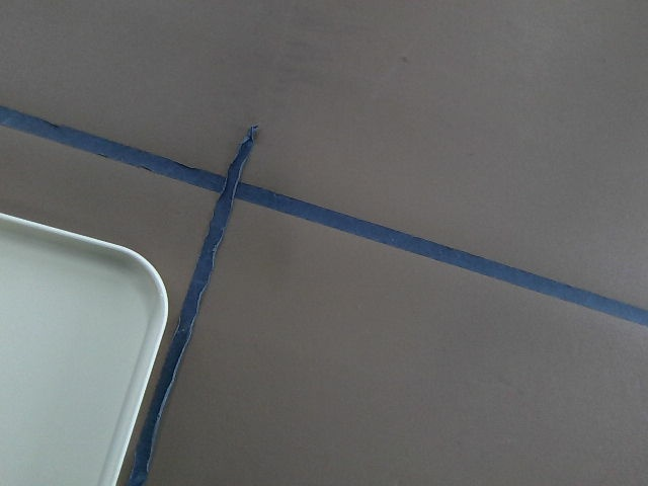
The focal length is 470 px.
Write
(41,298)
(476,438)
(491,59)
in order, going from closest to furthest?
(41,298)
(476,438)
(491,59)

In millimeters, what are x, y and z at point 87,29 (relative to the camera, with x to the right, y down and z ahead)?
(-135, -123, 267)

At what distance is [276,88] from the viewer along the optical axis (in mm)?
281

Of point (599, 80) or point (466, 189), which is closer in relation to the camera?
point (466, 189)

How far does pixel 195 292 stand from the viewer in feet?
0.866

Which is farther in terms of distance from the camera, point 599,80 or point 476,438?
point 599,80

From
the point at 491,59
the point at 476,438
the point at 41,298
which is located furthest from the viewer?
the point at 491,59

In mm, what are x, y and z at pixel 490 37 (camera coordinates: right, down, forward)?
(107, -134, 304)

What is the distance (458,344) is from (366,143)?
0.440 feet

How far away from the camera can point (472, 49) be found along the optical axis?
302 mm

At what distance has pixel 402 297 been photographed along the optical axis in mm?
282

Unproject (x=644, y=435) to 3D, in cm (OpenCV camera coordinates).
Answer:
(20.4, 12.1, 29.8)

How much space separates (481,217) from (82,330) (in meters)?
0.239

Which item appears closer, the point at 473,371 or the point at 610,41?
the point at 473,371

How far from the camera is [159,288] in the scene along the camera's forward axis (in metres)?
0.251

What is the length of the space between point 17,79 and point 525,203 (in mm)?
307

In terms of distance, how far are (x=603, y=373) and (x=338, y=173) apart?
0.209 metres

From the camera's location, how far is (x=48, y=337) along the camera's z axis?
0.248 meters

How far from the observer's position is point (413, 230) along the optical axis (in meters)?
0.286

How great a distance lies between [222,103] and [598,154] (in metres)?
0.244

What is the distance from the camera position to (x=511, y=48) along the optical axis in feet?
1.004

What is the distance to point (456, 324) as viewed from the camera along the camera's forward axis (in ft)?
0.936

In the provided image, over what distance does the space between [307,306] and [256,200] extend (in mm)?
68
